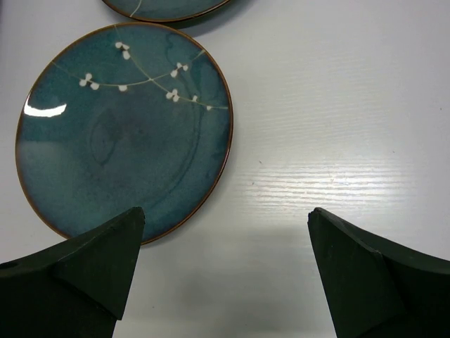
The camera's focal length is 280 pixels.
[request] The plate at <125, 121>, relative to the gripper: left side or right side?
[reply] Left.
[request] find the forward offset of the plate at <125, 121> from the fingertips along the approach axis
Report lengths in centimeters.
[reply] 13.5 centimeters.
